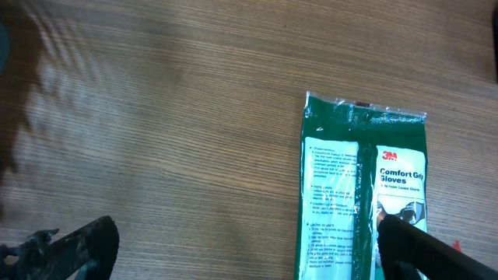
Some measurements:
Prompt: Please report the left/right offset of the green packet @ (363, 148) from the gripper.
Response: Something like 0.109 m right.

Prompt: What forward distance along the gripper's pointing direction separates the fingertips from the green packet?
Response: Looks like 0.144 m.

